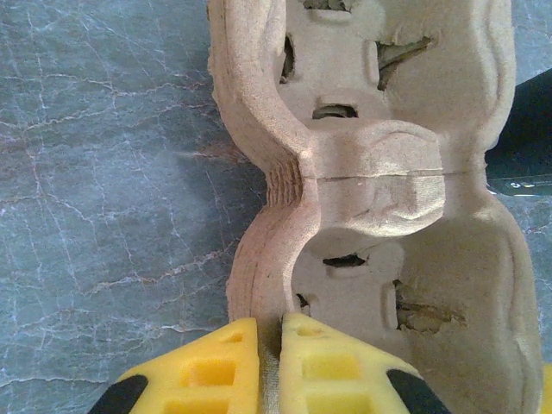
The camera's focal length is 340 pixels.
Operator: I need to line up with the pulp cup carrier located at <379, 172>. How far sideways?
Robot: 0.032m right
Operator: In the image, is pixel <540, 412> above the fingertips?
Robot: no
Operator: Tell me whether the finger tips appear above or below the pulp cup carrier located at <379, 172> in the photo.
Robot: below
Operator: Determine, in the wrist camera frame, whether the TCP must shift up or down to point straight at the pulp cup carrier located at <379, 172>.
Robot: up
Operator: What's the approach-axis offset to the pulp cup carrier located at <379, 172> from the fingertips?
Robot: approximately 0.031m
